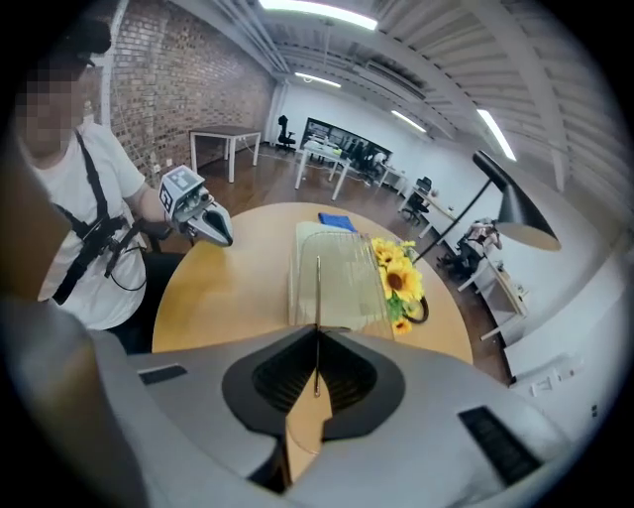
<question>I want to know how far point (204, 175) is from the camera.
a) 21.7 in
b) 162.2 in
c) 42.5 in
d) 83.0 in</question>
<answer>d) 83.0 in</answer>
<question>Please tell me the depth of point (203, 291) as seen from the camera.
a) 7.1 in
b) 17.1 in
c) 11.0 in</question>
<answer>c) 11.0 in</answer>
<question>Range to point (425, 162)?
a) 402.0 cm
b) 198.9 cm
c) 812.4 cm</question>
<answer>a) 402.0 cm</answer>
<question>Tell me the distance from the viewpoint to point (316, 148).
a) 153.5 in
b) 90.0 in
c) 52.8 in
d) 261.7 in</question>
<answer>b) 90.0 in</answer>
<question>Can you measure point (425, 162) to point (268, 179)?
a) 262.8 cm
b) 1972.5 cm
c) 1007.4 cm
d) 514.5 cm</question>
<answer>d) 514.5 cm</answer>
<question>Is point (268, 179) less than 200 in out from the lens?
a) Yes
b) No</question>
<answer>a) Yes</answer>
